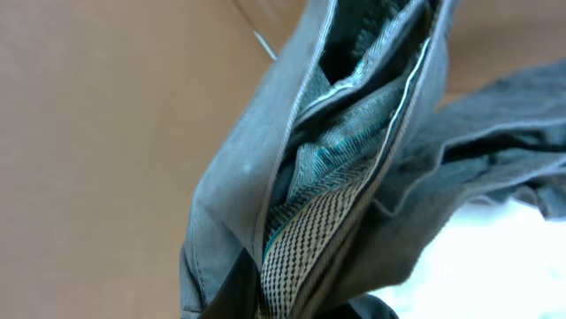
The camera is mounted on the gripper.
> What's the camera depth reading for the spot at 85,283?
9.8 in.
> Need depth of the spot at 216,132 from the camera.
13.6 in.
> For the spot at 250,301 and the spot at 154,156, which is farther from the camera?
The spot at 154,156.
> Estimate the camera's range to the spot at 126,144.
10.2 in.
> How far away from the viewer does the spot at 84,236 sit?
9.5 in.
